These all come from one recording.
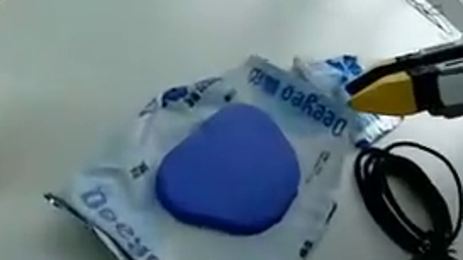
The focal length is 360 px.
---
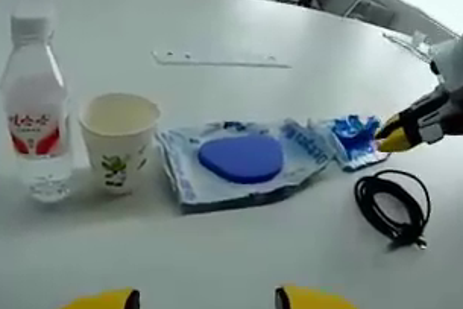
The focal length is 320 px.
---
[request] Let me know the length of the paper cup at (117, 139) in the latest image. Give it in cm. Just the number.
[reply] 9.2
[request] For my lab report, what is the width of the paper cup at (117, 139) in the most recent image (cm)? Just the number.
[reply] 6.1
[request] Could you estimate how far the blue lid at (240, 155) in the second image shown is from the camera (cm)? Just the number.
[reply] 36.8
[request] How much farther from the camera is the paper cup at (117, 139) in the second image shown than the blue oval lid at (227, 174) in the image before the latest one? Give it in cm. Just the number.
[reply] 5.5
